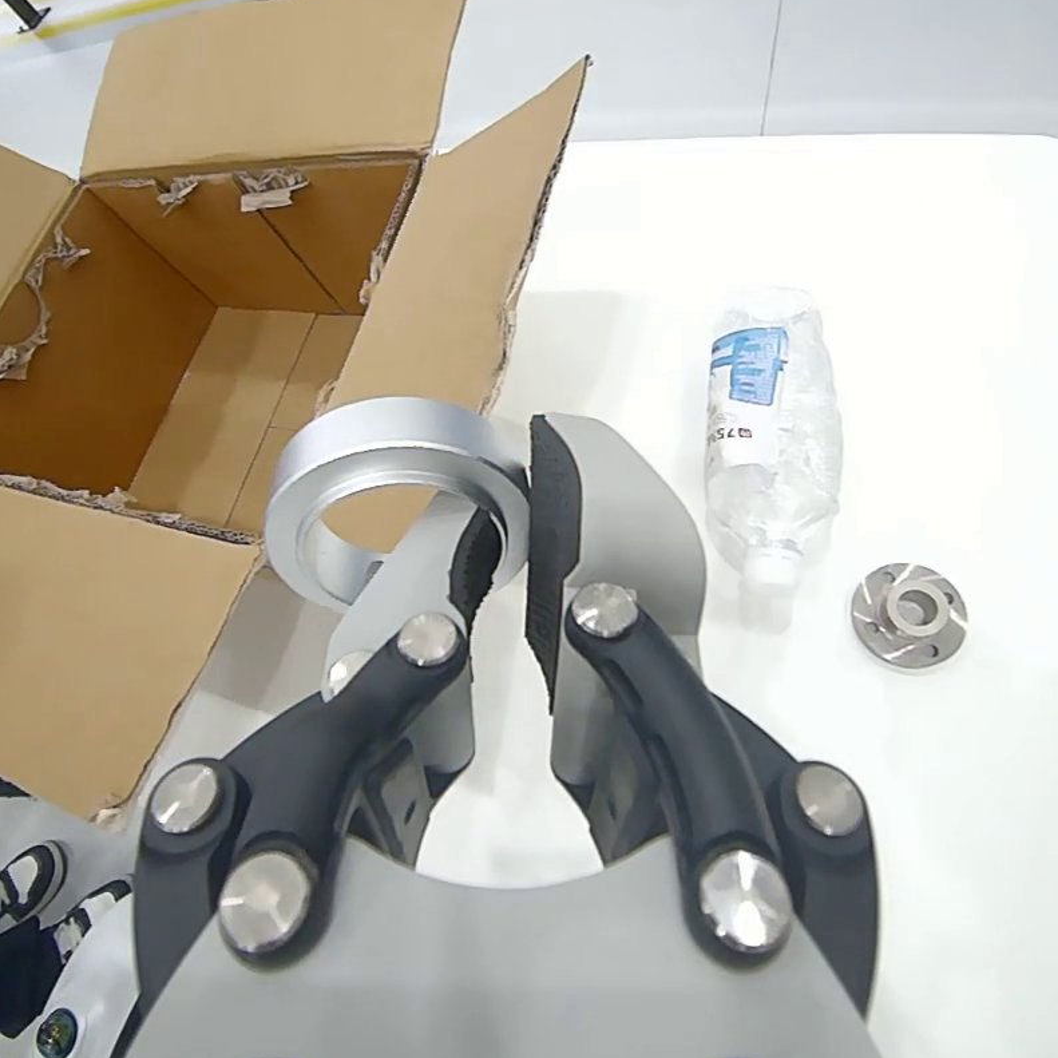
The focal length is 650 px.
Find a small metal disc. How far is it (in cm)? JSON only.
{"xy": [904, 618], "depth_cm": 35.0}
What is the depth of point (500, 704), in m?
0.400
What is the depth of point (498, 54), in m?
1.669
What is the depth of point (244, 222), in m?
0.462
